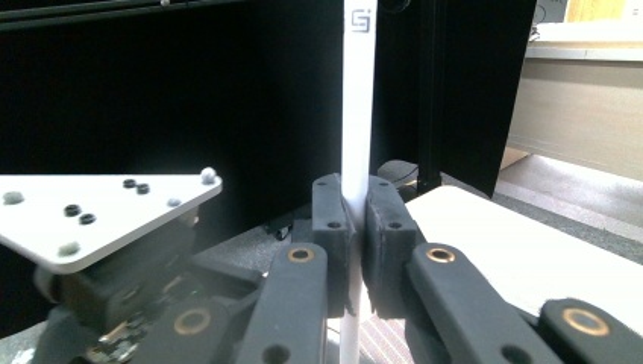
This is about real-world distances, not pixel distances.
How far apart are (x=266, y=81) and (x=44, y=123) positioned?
0.666 meters

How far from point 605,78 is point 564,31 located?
1.285 feet

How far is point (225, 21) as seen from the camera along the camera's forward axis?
1046mm

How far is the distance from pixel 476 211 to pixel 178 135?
93.6 centimetres

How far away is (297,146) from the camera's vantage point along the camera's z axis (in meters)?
1.397

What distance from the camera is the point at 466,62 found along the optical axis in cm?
129.0

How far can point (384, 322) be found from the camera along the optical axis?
377 mm

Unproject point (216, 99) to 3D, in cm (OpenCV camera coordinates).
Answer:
(-35.5, -27.7, 112.0)

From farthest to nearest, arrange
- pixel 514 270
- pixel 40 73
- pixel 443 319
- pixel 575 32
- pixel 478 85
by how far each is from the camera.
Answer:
pixel 575 32, pixel 478 85, pixel 40 73, pixel 514 270, pixel 443 319

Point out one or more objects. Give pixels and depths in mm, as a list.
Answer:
- long white stick [354, 106]: 84 mm

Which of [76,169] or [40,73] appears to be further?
[76,169]

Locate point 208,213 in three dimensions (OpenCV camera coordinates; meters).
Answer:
(-0.431, 0.125, 1.268)

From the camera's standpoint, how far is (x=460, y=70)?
1327 millimetres

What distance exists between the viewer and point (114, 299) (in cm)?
12.5

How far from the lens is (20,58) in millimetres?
808

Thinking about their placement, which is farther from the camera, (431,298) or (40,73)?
(40,73)

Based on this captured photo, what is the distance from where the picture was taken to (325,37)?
1.282 meters

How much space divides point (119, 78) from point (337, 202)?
1.066 metres
